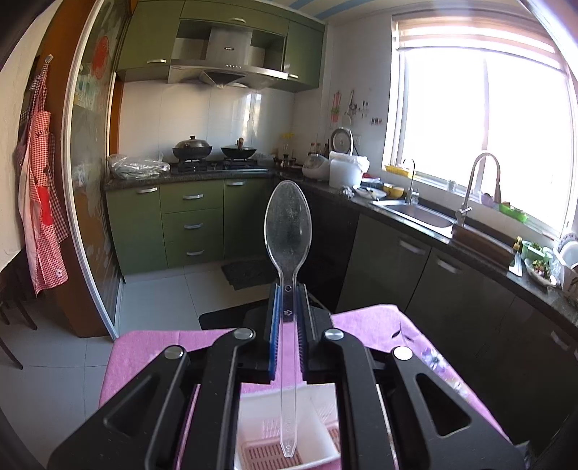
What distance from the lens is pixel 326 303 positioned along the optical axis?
1374 mm

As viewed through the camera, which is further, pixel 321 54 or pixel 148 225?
pixel 321 54

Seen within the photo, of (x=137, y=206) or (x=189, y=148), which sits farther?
(x=189, y=148)

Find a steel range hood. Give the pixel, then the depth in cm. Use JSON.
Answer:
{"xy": [224, 68], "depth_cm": 124.7}

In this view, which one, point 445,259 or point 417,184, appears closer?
point 445,259

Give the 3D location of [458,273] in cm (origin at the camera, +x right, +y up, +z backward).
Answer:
(62.4, -13.1, -62.1)

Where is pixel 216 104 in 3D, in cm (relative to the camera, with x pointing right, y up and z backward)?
(-64.3, 122.9, -172.1)

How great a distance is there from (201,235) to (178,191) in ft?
1.283

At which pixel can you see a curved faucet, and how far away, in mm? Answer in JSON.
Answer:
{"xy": [467, 188], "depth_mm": 840}

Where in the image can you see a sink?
[415,213]

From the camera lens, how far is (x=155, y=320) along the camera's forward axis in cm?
116.6

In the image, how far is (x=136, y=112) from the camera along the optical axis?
4.457ft

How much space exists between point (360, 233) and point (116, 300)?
1592 millimetres

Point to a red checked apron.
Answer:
(41, 202)

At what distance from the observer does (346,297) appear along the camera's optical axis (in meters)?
1.193

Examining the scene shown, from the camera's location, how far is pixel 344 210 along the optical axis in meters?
1.121

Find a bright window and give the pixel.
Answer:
(480,137)

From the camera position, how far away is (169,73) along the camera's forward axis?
1167 millimetres

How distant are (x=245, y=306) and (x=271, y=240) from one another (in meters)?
1.418

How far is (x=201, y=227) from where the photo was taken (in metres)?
1.586

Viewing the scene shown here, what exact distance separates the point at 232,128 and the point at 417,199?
1.696 meters

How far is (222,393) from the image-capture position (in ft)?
0.156

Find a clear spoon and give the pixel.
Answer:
(288, 231)
